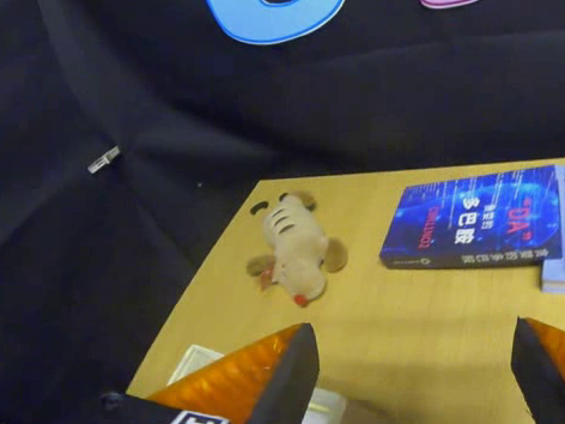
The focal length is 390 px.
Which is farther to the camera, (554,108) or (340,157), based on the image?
(340,157)

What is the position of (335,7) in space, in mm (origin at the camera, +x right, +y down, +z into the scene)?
(70, -415, 613)

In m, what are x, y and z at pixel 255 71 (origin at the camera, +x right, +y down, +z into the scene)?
(-0.075, -0.342, 0.810)

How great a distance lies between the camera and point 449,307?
0.477 m

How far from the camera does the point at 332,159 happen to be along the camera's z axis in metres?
0.912

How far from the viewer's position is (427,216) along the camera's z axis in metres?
0.569

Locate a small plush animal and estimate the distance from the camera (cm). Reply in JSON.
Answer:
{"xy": [296, 250], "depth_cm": 63.4}

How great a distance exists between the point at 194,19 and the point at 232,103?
251 mm

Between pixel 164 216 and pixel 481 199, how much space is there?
38.04 inches

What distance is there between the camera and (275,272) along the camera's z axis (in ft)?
2.057

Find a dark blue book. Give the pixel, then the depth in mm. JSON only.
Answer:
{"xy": [475, 219], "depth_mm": 501}

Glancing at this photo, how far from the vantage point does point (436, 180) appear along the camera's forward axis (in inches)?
27.51

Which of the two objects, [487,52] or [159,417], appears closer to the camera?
[159,417]

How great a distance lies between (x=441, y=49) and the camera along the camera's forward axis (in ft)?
1.919

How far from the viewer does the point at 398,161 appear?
2.696ft

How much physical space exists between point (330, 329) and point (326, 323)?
1.5 cm

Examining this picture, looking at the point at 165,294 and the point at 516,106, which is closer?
the point at 516,106

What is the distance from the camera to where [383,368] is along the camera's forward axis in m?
0.459

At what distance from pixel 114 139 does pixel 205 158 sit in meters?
0.309
